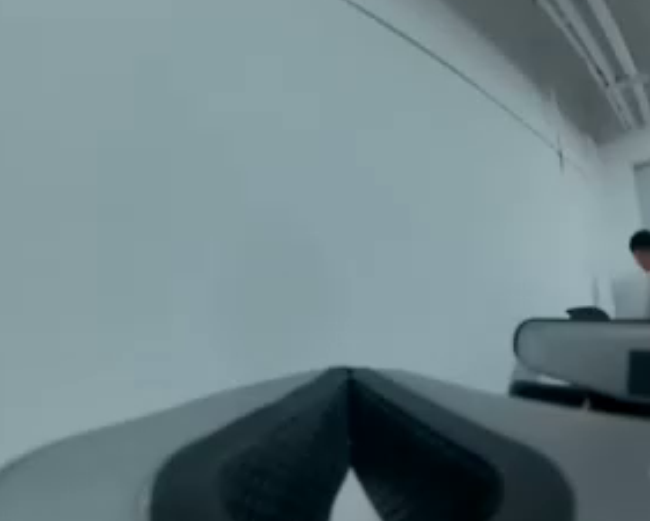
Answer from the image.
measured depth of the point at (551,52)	214 centimeters
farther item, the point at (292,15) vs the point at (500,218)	The point at (500,218)
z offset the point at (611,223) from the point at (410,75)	166 centimeters
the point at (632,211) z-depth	267 centimeters
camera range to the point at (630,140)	262 centimeters
